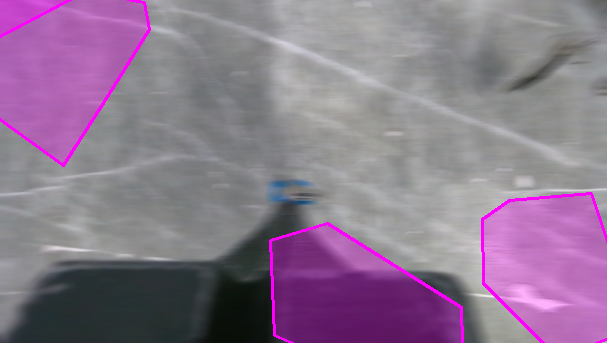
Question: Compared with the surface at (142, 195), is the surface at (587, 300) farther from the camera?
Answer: No.

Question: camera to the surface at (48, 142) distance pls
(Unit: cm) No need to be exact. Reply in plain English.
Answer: It's roughly 29 cm from the lens.

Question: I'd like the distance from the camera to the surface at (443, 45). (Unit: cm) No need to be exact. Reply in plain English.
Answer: Looks like 22 cm.

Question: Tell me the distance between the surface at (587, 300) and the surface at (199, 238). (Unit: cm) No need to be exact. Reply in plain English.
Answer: Close to 29 cm.

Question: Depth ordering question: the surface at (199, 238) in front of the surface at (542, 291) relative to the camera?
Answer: No.

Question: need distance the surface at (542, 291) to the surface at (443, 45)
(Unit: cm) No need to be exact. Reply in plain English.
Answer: Close to 19 cm.

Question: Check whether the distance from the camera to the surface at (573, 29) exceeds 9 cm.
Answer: Yes.

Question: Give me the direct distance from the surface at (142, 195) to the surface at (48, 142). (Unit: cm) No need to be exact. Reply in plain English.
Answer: roughly 11 cm

